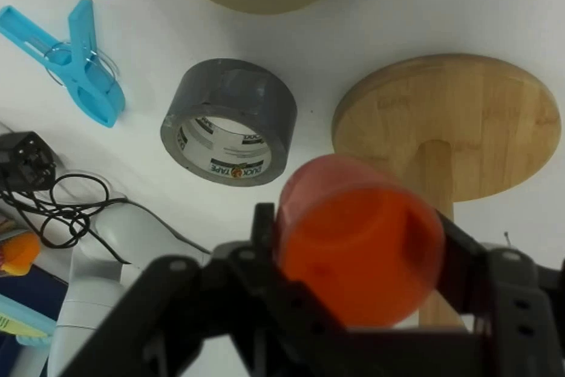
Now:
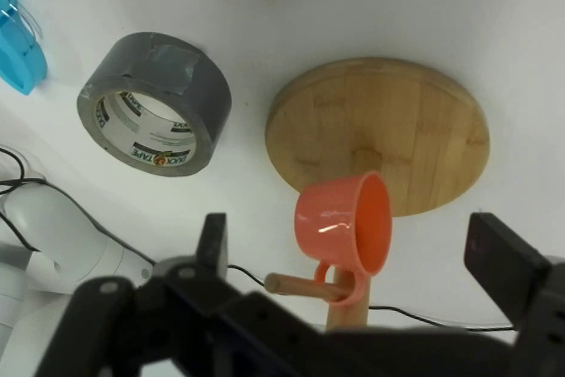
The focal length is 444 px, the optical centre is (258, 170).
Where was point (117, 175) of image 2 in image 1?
[192, 188]
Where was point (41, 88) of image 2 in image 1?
[121, 120]
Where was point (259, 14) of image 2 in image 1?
[319, 30]
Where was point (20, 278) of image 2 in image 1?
[117, 290]
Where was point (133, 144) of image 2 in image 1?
[211, 161]
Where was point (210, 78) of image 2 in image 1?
[278, 94]
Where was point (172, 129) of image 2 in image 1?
[243, 141]
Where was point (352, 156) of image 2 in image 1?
[420, 149]
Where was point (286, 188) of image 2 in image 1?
hidden
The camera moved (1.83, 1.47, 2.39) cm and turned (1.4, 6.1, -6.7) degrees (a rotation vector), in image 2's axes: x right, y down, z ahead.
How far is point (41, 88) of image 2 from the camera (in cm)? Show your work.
Match in image 1: (121, 120)
Lens distortion: small
Without the rotation = (121, 120) rotated by (-1.4, -6.1, 6.7) degrees = (74, 110)
Parallax in x = 74 - 41 = 33 px
Pixels from centre = 74 - 258 = -184 px
Depth = (focal length · move right - pixels from centre · move ahead) / parallax = (444 · 1.83 - (-184) · 2.39) / 33 = (812.52 - (-439.76)) / 33 = 1252.28 / 33 = 37.9 cm
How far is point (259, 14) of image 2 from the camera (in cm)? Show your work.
Match in image 1: (319, 30)
Lens distortion: small
Without the rotation = (319, 30) rotated by (-1.4, -6.1, 6.7) degrees = (286, 48)
Parallax in y = 48 - 14 = 34 px
Pixels from centre = 48 - 170 = -122 px
Depth = (focal length · move down - pixels from centre · move ahead) / parallax = (444 · 1.47 - (-122) · 2.39) / 34 = (652.68 - (-291.58)) / 34 = 944.26 / 34 = 27.8 cm
